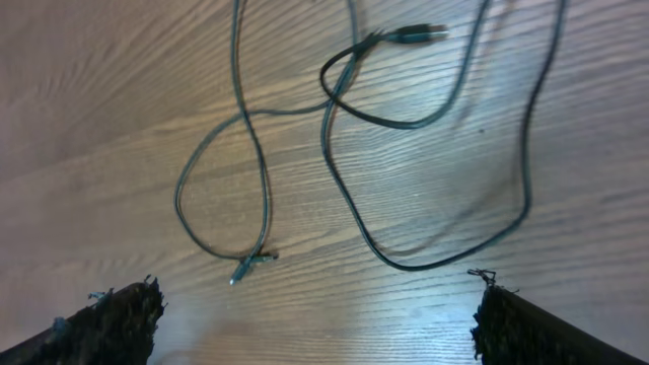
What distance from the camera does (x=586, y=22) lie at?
235 mm

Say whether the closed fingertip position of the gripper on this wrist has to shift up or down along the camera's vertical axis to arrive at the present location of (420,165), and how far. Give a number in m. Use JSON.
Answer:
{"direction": "up", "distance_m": 0.049}

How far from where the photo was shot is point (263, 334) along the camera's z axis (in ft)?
1.311

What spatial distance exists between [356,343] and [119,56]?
0.455 meters

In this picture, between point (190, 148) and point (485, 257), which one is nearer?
point (485, 257)

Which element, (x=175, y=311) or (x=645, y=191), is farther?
(x=175, y=311)

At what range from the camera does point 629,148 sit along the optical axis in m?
0.237

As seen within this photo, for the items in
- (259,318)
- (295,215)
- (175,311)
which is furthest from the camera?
(175,311)

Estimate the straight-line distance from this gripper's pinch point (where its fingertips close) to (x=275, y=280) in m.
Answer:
0.301

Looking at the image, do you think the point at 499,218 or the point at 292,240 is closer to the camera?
the point at 499,218

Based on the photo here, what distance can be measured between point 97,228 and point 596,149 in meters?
0.607

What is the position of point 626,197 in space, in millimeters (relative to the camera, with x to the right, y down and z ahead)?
(226, 12, 242)

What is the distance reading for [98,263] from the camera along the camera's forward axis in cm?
50.7

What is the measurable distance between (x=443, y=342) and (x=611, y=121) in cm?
23.3

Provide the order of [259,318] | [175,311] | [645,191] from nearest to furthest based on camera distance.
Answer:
[645,191] < [259,318] < [175,311]

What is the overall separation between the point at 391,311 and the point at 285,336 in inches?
5.39

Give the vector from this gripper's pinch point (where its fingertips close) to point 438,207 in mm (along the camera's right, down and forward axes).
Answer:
(106, -11, 201)

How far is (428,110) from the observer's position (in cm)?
28.7

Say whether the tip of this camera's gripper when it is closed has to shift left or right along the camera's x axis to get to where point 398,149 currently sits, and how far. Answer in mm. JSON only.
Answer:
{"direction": "right", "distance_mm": 70}

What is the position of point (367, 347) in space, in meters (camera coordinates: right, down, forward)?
(0.049, 0.176, 0.347)

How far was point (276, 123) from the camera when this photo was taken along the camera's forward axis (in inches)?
13.66

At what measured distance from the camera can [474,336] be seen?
29.9cm

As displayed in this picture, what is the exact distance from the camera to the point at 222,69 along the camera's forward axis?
363 mm

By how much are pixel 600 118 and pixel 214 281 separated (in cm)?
42.3

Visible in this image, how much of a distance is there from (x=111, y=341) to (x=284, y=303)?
1.061ft

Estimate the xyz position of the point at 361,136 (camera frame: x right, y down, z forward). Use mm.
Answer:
(38, -43, 314)

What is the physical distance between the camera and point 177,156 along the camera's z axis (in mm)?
408
